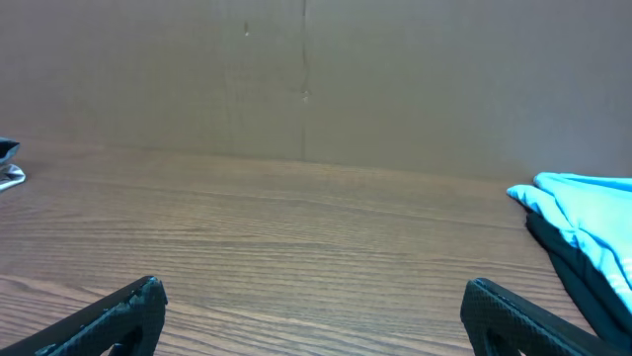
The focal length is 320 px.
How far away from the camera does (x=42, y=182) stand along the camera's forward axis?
0.532 meters

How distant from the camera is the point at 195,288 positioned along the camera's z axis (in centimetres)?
33.8

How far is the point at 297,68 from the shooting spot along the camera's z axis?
0.561 metres

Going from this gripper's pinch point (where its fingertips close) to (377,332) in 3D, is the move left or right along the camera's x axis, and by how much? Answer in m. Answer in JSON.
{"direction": "right", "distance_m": 0.060}

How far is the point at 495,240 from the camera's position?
42.7cm

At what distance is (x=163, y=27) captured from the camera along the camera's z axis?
0.559 metres

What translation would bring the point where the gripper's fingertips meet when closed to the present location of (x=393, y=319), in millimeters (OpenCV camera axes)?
(78, 104, 214)

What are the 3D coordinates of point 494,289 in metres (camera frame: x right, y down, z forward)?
(0.047, 0.029, 0.082)

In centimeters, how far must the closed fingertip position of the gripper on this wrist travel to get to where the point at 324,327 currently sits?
23.0

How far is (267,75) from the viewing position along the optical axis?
1.888 ft

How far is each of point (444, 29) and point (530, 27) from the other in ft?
0.413

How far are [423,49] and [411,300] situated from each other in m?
0.391

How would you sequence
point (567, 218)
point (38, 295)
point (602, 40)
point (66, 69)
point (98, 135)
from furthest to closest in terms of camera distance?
point (98, 135)
point (66, 69)
point (602, 40)
point (567, 218)
point (38, 295)

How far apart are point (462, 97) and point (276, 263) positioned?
1.363 ft

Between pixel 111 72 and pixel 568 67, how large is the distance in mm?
802

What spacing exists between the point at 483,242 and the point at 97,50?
2.400 feet

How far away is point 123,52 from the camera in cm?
59.2

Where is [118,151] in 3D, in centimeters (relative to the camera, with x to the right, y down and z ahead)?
(-40.2, -5.1, 66.0)

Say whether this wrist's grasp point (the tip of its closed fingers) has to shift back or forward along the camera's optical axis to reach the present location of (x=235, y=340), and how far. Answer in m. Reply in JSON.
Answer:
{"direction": "forward", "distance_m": 0.189}

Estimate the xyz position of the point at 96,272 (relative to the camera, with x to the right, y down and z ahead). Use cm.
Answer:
(-24.1, 10.6, 35.2)

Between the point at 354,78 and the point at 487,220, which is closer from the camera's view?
the point at 487,220

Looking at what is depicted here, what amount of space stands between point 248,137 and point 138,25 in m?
0.274

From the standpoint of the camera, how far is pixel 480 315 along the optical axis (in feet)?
0.282

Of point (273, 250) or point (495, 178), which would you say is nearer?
point (273, 250)

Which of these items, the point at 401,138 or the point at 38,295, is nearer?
the point at 38,295

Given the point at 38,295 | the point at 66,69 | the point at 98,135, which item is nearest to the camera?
the point at 38,295

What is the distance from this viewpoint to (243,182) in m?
0.555
